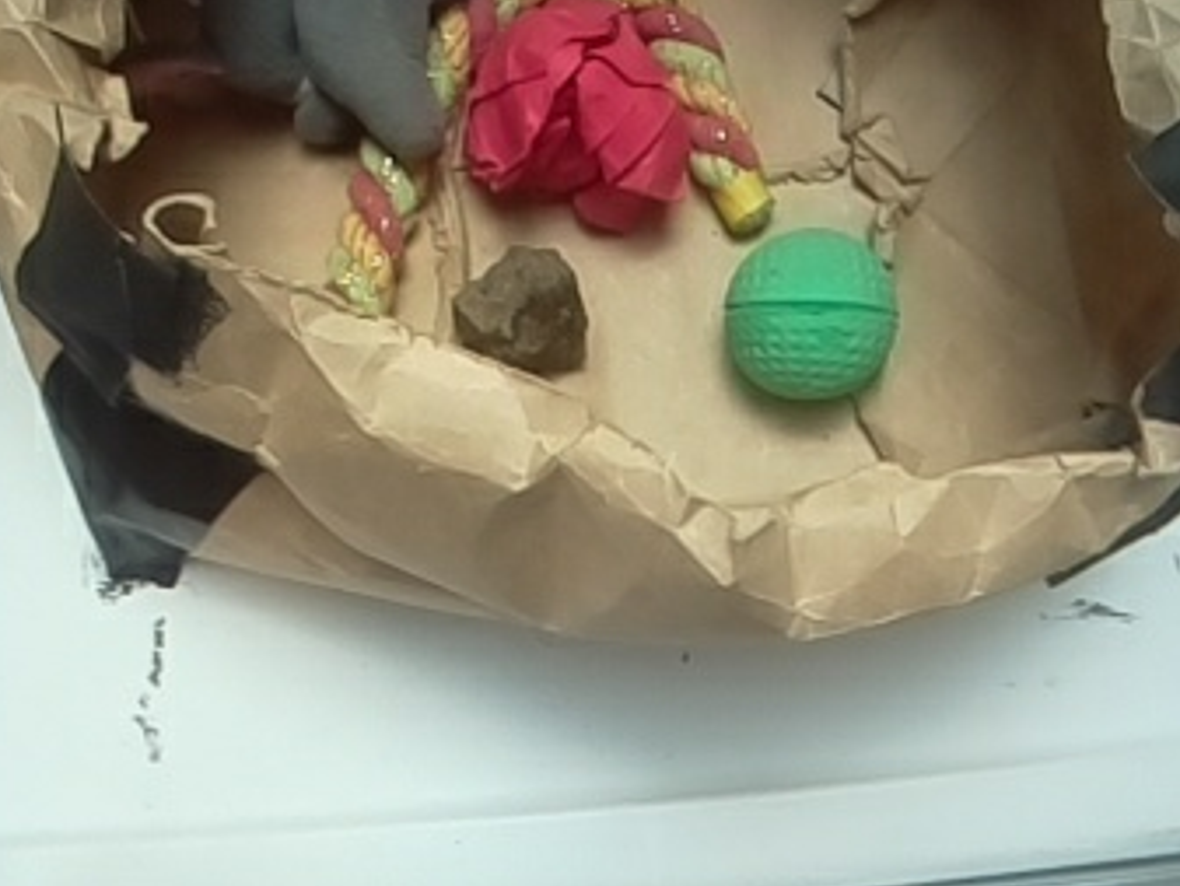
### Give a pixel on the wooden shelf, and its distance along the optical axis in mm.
no wooden shelf visible

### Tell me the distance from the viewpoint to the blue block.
not in view

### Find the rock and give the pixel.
column 526, row 306

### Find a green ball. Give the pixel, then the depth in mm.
column 810, row 316, 257 mm

